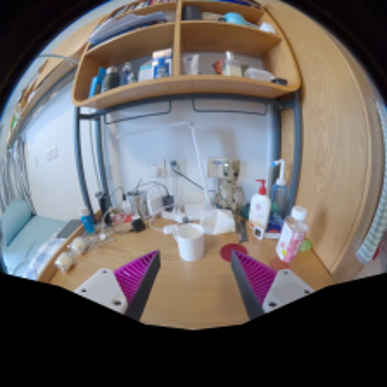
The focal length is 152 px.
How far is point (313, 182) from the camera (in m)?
0.39
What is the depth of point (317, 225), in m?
0.37
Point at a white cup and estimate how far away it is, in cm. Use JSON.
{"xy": [189, 241], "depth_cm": 37.5}
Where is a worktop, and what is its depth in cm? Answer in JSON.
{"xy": [173, 294], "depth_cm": 30.0}
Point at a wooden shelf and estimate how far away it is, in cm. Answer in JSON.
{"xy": [182, 90], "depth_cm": 42.4}
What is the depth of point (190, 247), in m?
0.39
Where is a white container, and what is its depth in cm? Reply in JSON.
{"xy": [220, 220], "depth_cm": 52.3}
